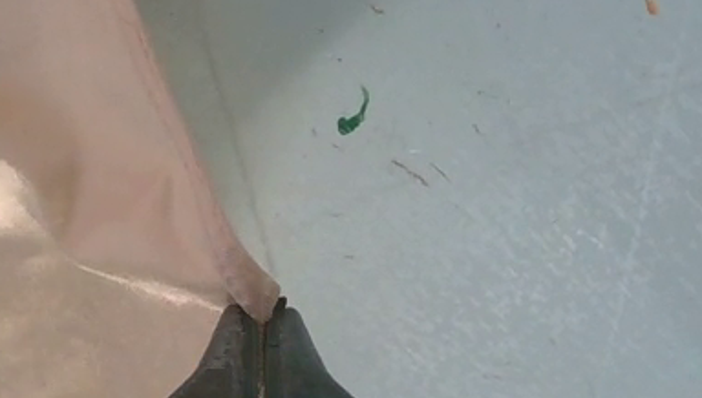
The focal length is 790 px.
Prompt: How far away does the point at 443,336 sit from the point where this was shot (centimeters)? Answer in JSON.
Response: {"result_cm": 21}

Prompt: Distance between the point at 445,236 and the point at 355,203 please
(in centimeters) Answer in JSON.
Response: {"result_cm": 2}

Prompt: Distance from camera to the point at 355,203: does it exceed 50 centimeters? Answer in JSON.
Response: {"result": false}

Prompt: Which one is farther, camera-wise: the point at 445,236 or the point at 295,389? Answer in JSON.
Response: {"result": "point at 445,236"}

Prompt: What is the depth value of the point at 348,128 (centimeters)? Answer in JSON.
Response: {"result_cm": 18}

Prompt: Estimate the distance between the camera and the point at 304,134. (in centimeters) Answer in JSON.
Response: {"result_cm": 18}

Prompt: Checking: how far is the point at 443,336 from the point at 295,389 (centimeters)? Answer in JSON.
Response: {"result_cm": 11}

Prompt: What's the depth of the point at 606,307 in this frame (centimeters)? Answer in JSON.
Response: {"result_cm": 19}

